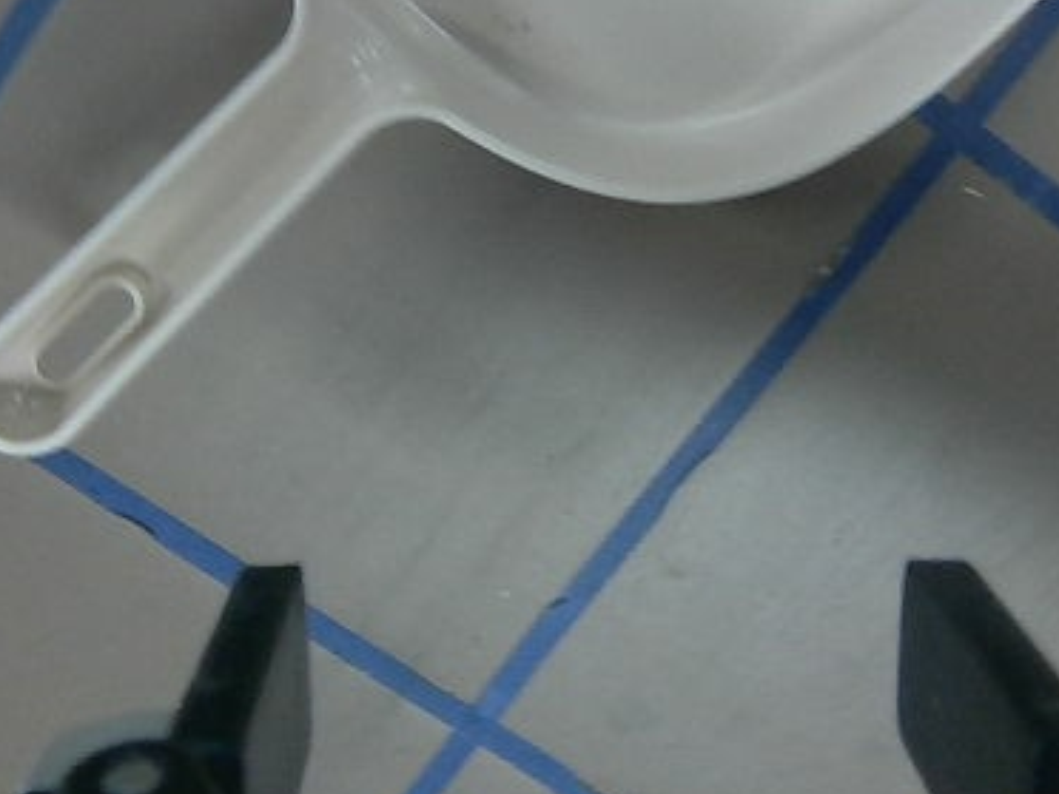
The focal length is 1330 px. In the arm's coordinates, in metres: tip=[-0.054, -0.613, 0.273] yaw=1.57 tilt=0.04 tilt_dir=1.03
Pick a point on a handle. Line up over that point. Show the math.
Handle: at (223, 189)
Where the gripper would land: (539, 231)
Error right in the picture ≈ -0.083 m
Error up in the picture ≈ 0.021 m
Picture right, in the arm's axes = (cos(yaw), sin(yaw)) = (cos(1.57), sin(1.57)) = (0.001, 1.000)
Picture up, in the arm's axes = (-sin(yaw), cos(yaw)) = (-1.000, 0.001)
Move = error right * picture right + error up * picture up = -0.083 * (0.001, 1.000) + 0.021 * (-1.000, 0.001) = (-0.021, -0.083) m
Goal = tip + move = (-0.054, -0.613) + (-0.021, -0.083) = (-0.075, -0.696) m
Distance to move = sqrt((-0.021)^2 + (-0.083)^2) = 0.086 m
Lined up to begin with (within 0.02 m)? 0.086 >= 0.02, so no
